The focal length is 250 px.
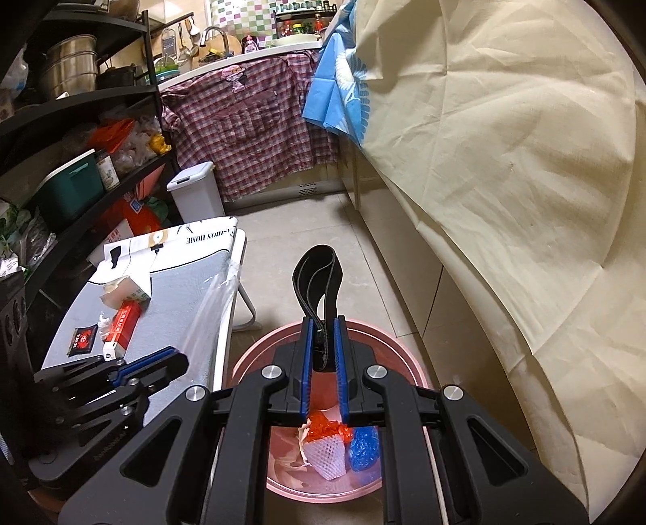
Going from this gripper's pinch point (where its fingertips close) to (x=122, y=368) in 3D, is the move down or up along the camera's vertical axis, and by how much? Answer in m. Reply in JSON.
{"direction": "down", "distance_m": 0.034}

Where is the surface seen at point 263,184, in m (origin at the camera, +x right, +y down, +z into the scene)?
(-0.298, -0.406, 1.180)

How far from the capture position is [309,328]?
0.363ft

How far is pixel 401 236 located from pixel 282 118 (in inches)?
33.70

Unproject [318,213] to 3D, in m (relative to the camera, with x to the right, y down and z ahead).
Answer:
(-0.021, -0.251, 1.186)

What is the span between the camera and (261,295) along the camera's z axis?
0.813 meters

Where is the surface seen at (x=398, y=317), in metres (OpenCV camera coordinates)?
(0.214, 0.149, 0.674)

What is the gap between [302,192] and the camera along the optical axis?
1.306 m

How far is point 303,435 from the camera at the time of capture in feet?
1.348

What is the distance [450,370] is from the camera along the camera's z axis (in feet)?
1.169

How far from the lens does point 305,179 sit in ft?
4.112

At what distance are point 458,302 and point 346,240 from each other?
696 mm

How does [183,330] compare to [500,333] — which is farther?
[183,330]

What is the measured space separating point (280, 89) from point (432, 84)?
98.8 cm

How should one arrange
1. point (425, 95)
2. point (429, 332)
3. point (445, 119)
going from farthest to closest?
point (429, 332) → point (425, 95) → point (445, 119)

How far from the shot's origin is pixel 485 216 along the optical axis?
0.518 feet

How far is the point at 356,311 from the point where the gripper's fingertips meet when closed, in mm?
599

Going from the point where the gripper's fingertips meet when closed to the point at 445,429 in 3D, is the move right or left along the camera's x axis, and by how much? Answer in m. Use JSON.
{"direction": "right", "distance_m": 0.033}

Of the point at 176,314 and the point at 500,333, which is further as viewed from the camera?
the point at 176,314

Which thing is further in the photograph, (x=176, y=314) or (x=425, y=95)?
(x=176, y=314)

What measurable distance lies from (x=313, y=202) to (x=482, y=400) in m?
1.185

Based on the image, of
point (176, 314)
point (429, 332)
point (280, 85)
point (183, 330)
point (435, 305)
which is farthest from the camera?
point (280, 85)

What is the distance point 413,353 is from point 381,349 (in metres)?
0.301

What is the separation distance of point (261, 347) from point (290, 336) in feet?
0.153

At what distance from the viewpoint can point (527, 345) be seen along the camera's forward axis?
0.358 ft

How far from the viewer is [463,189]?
0.591 ft

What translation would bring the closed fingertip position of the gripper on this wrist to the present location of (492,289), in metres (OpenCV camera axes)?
(0.122, -0.019, 0.020)
